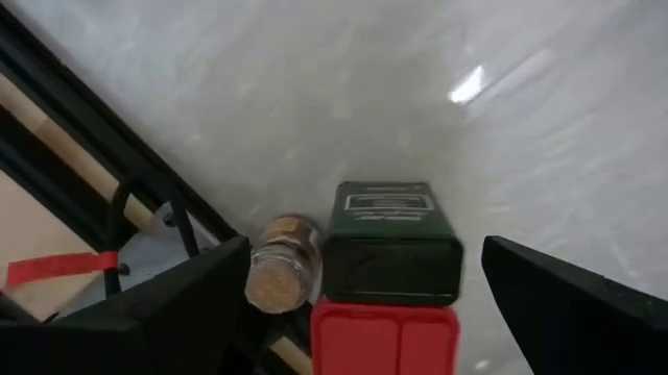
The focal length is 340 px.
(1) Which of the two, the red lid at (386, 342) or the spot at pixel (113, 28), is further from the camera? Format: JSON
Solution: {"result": "spot at pixel (113, 28)"}
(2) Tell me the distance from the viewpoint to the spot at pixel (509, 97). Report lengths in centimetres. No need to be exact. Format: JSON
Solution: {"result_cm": 19}
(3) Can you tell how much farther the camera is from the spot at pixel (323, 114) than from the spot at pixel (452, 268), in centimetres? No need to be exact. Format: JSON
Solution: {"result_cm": 6}
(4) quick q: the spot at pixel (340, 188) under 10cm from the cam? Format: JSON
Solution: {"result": false}
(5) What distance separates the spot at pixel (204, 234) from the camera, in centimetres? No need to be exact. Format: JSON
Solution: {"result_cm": 22}
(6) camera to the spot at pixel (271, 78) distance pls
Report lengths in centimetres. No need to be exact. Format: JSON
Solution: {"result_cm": 20}
